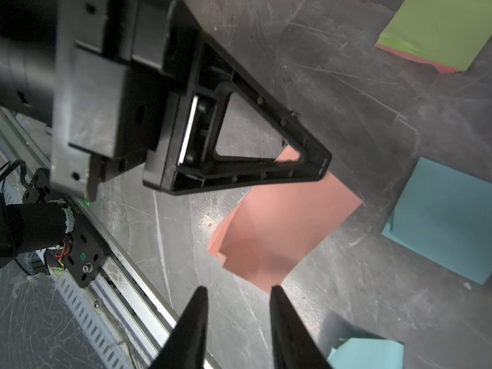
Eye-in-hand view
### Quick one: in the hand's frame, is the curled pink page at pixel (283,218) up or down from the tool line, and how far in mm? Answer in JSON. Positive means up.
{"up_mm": 17}

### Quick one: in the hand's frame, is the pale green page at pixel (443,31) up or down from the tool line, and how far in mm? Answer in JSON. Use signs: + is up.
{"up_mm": 116}

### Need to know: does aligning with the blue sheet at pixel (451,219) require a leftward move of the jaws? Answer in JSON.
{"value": false}

